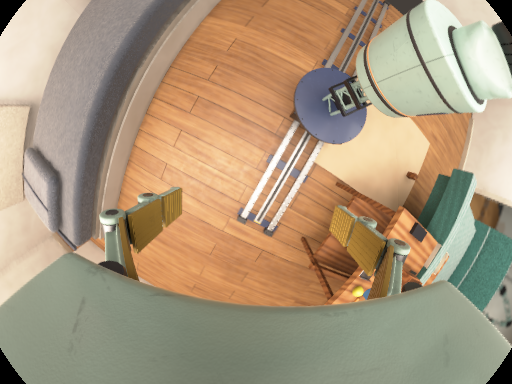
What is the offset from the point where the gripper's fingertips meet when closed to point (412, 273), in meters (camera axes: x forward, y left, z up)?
(0.400, -0.784, -0.389)

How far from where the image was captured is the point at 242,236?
1415 millimetres

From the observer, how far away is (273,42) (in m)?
1.035

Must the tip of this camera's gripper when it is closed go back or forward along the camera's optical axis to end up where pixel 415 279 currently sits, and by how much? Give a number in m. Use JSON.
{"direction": "forward", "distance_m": 0.374}

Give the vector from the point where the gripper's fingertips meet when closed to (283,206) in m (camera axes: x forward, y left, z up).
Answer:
(1.113, -0.199, -0.086)

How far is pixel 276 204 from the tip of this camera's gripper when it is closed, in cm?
116.3

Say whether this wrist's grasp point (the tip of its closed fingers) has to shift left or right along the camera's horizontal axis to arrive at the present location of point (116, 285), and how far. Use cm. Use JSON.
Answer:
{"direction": "left", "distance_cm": 3.0}

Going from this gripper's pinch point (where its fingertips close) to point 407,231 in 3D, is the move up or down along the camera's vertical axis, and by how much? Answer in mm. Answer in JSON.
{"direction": "down", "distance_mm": 161}

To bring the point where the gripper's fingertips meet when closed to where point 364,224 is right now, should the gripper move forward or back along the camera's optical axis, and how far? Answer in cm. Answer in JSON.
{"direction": "back", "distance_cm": 5.3}

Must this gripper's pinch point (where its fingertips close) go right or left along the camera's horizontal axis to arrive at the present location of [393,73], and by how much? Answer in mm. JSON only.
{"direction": "right", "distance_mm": 339}

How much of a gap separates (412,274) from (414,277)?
5.2 cm

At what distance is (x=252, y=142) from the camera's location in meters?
1.236

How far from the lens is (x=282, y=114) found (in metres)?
1.186

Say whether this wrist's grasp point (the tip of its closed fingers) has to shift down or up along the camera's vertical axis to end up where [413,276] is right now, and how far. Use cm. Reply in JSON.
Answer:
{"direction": "down", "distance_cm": 39.8}

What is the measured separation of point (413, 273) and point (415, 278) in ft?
0.111

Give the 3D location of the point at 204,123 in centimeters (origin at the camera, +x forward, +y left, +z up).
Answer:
(119.7, 36.9, 49.1)

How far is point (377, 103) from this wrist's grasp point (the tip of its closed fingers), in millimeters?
538

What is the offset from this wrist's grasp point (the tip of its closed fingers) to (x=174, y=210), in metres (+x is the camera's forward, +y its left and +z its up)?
(-0.022, 0.089, 0.001)

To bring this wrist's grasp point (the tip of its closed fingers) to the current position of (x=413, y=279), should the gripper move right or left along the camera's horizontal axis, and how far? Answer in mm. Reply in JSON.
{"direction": "right", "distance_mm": 844}

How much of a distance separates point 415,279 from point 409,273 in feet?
0.189
